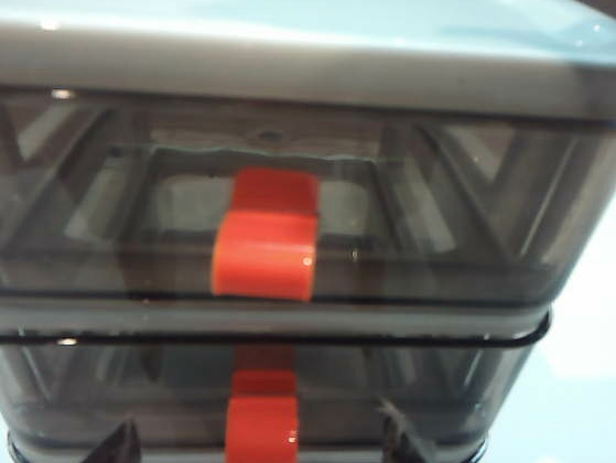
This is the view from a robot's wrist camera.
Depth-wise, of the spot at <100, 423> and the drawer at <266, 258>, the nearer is the drawer at <266, 258>.
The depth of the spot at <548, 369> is 24 cm.
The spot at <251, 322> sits 11 cm from the camera.
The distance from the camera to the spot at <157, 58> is 8 cm.
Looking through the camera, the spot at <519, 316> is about 11 cm away.
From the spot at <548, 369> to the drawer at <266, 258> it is 21 cm.
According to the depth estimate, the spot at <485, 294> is 11 cm from the camera.
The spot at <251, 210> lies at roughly 9 cm from the camera.
